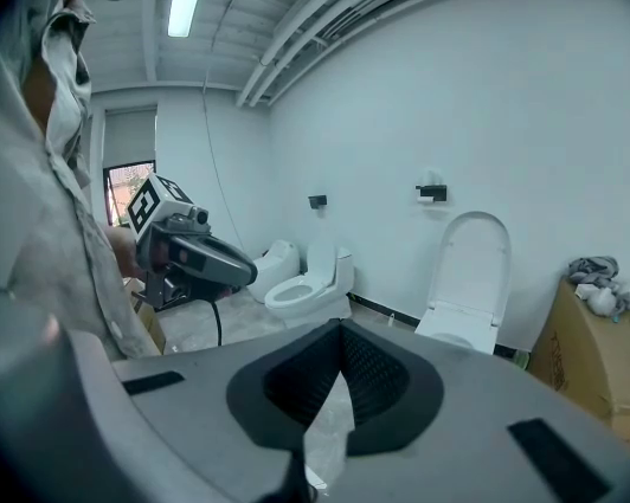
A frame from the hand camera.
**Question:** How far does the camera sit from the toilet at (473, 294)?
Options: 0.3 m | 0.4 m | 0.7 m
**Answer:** 0.7 m

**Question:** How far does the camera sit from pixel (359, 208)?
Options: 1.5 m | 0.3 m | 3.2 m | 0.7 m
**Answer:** 1.5 m

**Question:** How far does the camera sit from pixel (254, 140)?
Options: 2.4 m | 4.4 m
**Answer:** 2.4 m

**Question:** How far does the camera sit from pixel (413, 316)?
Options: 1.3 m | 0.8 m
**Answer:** 1.3 m

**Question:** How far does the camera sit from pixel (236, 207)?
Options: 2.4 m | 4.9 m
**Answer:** 2.4 m

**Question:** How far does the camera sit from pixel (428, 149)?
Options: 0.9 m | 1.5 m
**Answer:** 0.9 m

